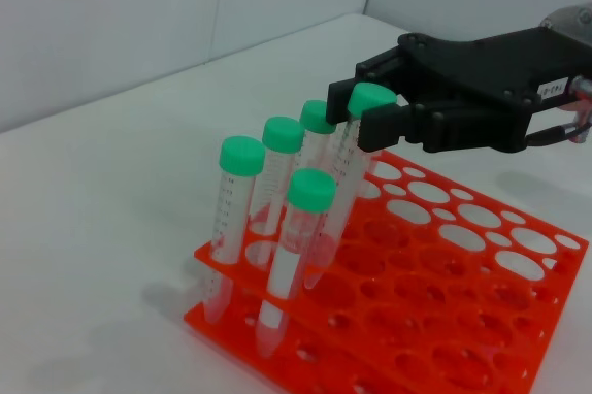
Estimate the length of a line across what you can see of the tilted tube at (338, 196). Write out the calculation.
True size ~ 9.9 cm
Edges: (315, 265), (378, 85)
Apparent size = sqrt((378 - 315)**2 + (265 - 85)**2) = 191 px
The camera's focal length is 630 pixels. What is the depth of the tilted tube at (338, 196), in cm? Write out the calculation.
Depth = focal length * true size / apparent size = 630 * 9.9 / 191 = 32.7 cm
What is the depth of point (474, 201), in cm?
43.8
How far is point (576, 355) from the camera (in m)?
0.402
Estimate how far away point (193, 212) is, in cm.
44.6
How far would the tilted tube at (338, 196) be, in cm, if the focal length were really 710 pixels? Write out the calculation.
Depth = focal length * true size / apparent size = 710 * 9.9 / 191 = 36.8 cm
